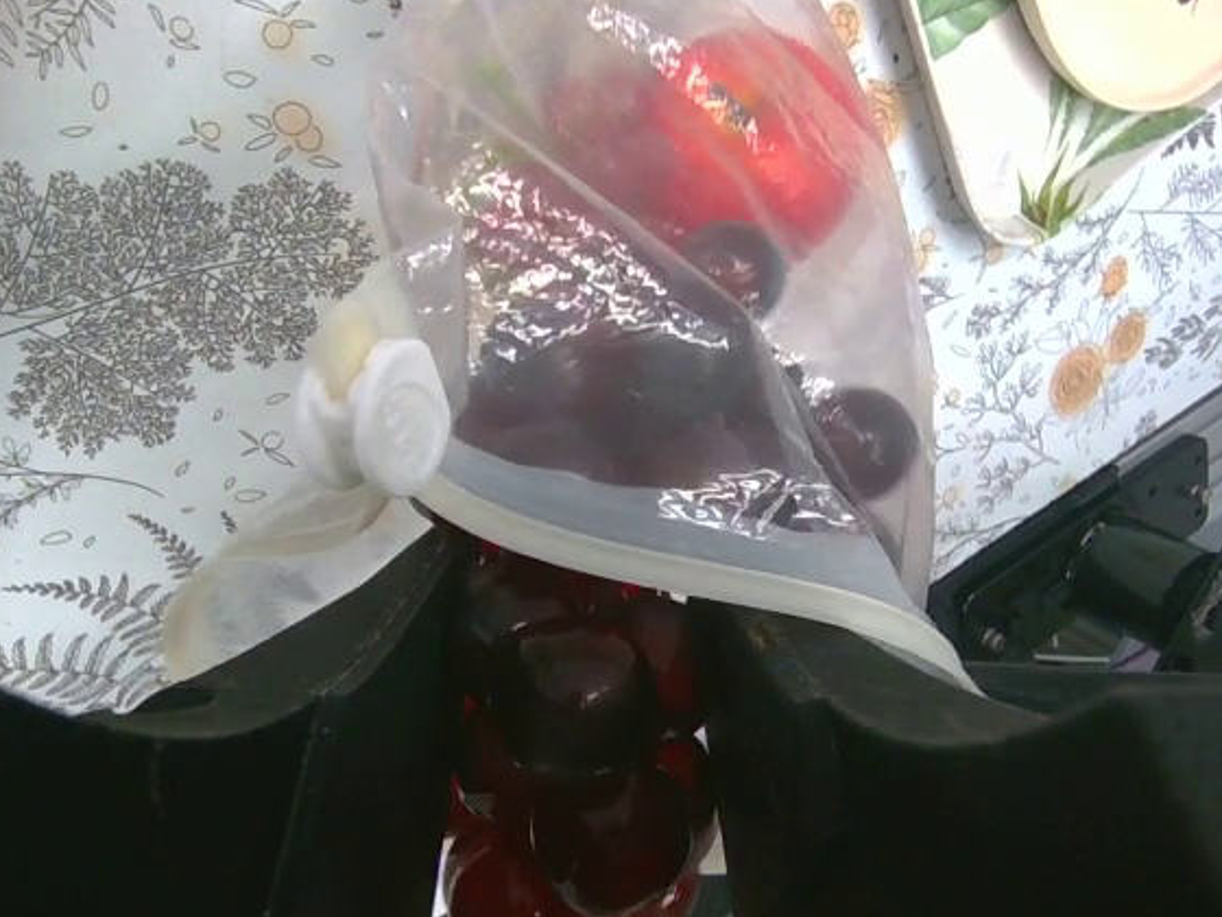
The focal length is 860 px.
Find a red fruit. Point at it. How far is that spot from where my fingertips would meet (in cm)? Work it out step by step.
Where the fingertips would meet: pixel (579, 541), depth: about 14.9 cm
Red fruit: pixel (612, 854), depth: about 11.4 cm
Forward = object depth - fingertip depth = 11.4 - 14.9 = -3.5 cm
Right of the fingertips: about 0.5 cm
Down from the fingertips: about 3.8 cm
Total distance = sqrt(forward^2 + right^2 + down^2) = sqrt((-3.5)^2 + 0.5^2 + 3.8^2) = 5.2 cm
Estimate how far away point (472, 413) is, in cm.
12.6
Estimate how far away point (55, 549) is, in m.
0.274
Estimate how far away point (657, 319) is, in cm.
13.3
